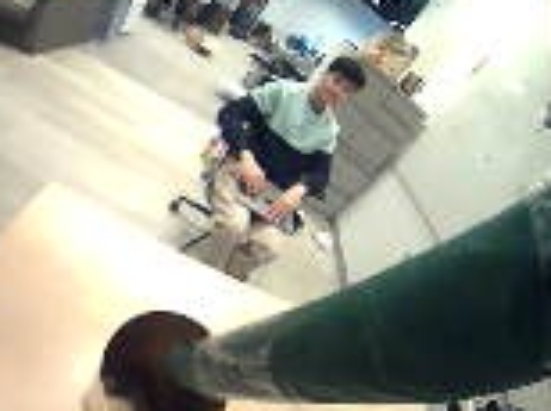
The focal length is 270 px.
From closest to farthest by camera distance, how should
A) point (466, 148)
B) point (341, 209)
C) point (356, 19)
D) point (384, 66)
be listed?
point (466, 148) < point (384, 66) < point (341, 209) < point (356, 19)

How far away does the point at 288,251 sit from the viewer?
1.95 metres

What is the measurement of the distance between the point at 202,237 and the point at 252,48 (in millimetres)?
6261

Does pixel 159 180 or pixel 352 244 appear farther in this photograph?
pixel 352 244

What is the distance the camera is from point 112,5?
2.20 metres

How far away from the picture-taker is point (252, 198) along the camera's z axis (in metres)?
1.15

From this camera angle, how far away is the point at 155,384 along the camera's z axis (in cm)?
15.6

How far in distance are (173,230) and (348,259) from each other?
1.38 metres

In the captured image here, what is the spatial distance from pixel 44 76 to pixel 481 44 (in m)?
3.70

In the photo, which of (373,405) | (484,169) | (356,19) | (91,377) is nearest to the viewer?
(91,377)

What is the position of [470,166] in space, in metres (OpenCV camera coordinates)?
(1.278, -0.251, 1.522)

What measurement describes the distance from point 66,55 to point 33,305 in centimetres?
274.5

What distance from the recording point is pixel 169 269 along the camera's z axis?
529 mm

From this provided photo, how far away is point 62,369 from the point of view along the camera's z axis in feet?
0.92

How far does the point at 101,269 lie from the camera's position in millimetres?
430

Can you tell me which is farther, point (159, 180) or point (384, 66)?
point (384, 66)

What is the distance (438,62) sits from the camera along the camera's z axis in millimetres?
2262

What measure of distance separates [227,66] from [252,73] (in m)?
0.56

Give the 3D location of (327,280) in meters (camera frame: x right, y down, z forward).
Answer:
(0.403, 0.580, 2.012)

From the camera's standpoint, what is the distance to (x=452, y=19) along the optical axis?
7.531 feet

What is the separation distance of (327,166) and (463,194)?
0.94 metres

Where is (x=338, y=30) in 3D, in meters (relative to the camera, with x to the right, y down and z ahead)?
(1.726, -4.666, 6.260)

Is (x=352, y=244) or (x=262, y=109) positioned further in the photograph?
(x=352, y=244)
